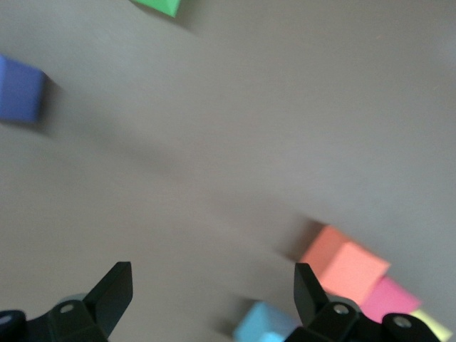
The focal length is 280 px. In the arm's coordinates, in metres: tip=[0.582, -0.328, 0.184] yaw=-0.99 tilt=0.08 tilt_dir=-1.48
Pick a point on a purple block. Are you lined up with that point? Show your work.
Purple block: at (21, 80)
Spot straight below the gripper: (211, 204)
Offset right in the picture ≈ -0.194 m
Offset up in the picture ≈ 0.147 m
Picture right, in the arm's axes = (cos(yaw), sin(yaw)) = (cos(-0.99), sin(-0.99)) = (0.549, -0.836)
Picture up, in the arm's axes = (-sin(yaw), cos(yaw)) = (0.836, 0.549)
Move = offset right · picture right + offset up · picture up = -0.194 · (0.549, -0.836) + 0.147 · (0.836, 0.549) = (0.016, 0.243) m
Target = tip + move = (0.582, -0.328) + (0.016, 0.243) = (0.598, -0.085) m
Distance to move = √(0.016² + 0.243²) = 0.244 m
Lined up (within 0.02 m)? 0.244 ≥ 0.02, so no
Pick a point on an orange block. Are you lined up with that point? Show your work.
Orange block: at (347, 270)
Spot straight below the gripper: (211, 204)
Offset right in the picture ≈ 0.149 m
Offset up in the picture ≈ -0.067 m
Picture right, in the arm's axes = (cos(yaw), sin(yaw)) = (cos(-0.99), sin(-0.99)) = (0.549, -0.836)
Picture up, in the arm's axes = (-sin(yaw), cos(yaw)) = (0.836, 0.549)
Move = offset right · picture right + offset up · picture up = 0.149 · (0.549, -0.836) + (-0.067) · (0.836, 0.549) = (0.026, -0.161) m
Target = tip + move = (0.582, -0.328) + (0.026, -0.161) = (0.608, -0.489) m
Distance to move = √(0.026² + (-0.161)²) = 0.163 m
Lined up (within 0.02 m)? 0.163 ≥ 0.02, so no
